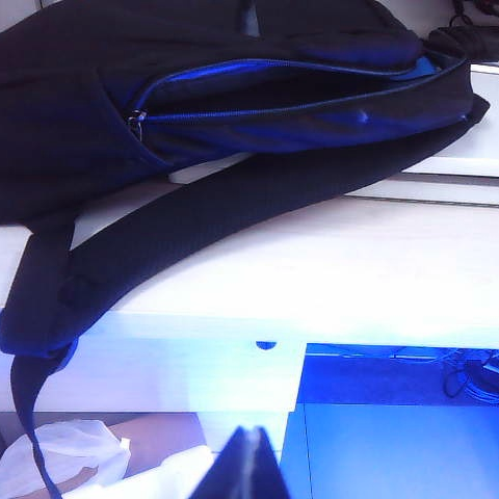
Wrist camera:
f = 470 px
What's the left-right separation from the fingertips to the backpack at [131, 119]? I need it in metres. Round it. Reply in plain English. 0.10 meters left, more or less.
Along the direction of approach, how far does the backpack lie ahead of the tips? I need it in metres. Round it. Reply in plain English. 0.25 meters more.
